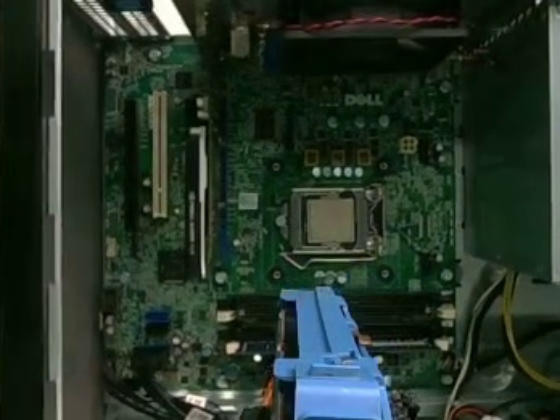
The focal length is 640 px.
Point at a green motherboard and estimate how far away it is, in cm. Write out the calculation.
Location: (258, 181)
Endpoints: (105, 214), (454, 214)
Size in the image = 454 - 105 = 349 px
Real size ~ 24.2 cm
Depth = focal length * real size / size in the image = 640 * 24.2 / 349 = 44.4 cm
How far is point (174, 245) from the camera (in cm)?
44.0
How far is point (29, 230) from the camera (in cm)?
28.5
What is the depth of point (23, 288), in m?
0.285
